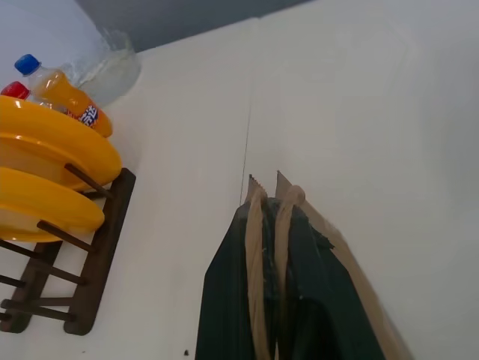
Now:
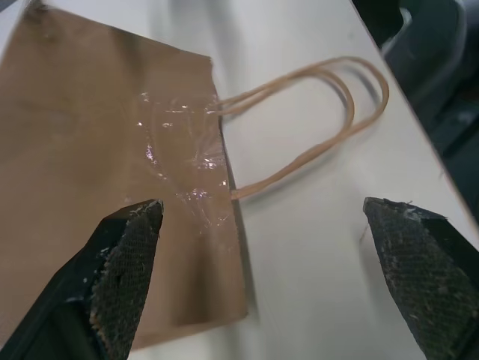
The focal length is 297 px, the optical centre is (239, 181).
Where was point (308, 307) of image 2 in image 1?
out of view
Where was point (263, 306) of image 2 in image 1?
out of view
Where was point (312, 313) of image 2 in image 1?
out of view
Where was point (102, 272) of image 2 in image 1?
on the gripper
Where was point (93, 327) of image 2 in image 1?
on the gripper
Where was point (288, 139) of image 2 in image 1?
out of view
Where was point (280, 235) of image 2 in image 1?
out of view
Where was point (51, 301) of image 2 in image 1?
on the gripper
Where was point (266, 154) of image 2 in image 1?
out of view
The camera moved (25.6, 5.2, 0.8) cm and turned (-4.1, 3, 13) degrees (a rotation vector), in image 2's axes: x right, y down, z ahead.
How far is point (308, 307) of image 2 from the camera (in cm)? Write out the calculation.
Same point in image 1: out of view, so can't triangulate
Depth ≈ 13.0 cm
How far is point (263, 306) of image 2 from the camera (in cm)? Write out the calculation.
Same point in image 1: out of view, so can't triangulate
Depth ≈ 13.8 cm
